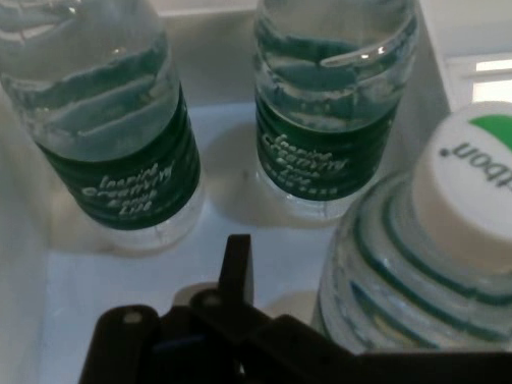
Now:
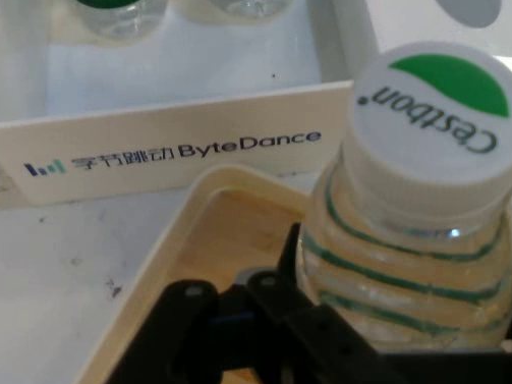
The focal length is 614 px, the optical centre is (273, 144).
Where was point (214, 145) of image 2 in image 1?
out of view
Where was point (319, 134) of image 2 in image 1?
out of view
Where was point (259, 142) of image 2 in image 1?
out of view
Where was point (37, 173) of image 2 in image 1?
out of view
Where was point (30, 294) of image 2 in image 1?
out of view
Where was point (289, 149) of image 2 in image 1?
out of view
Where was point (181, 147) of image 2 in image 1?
out of view
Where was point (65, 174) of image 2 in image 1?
out of view
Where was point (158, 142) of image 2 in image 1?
out of view
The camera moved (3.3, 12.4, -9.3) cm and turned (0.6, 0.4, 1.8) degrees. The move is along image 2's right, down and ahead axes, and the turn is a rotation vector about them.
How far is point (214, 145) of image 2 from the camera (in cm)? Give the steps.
Match in image 1: out of view, so can't triangulate
Depth by eye ≈ 31.3 cm
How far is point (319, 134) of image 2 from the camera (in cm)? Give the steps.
Match in image 1: out of view, so can't triangulate
Depth by eye ≈ 31.9 cm
